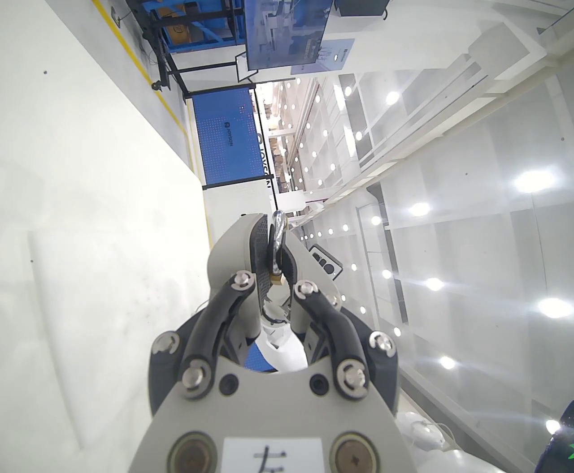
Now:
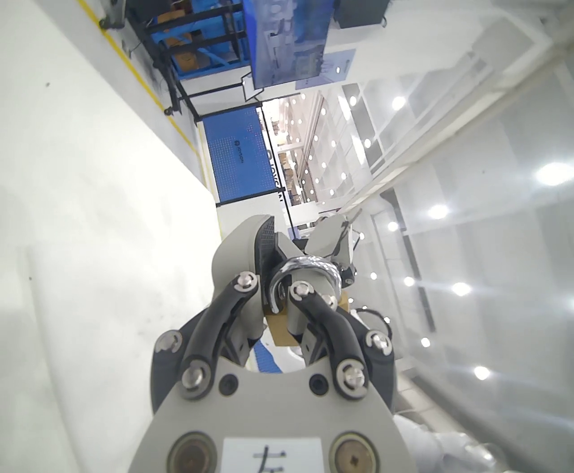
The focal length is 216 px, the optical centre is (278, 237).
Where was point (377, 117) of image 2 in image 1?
[371, 110]
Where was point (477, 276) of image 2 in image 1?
[450, 273]
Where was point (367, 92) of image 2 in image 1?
[362, 84]
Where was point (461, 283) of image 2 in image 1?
[435, 278]
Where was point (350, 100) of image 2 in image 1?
[345, 90]
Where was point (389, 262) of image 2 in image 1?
[369, 255]
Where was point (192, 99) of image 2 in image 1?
[182, 74]
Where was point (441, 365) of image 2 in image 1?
[410, 354]
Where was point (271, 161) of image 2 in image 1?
[261, 146]
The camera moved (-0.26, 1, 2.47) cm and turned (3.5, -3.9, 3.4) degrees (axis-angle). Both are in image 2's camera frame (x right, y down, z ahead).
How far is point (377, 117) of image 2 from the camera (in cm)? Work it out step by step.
In image 1: (371, 110)
Lens distortion: small
Without the rotation = (371, 110) rotated by (-3.5, 3.9, -3.4) degrees = (378, 118)
Parallax in x = 378 - 377 = 1 px, too small to triangulate
Depth by eye: about 642.1 cm
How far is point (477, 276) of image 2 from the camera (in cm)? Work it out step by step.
In image 1: (450, 273)
Lens distortion: too large to triangulate
Depth by eye: about 560.1 cm
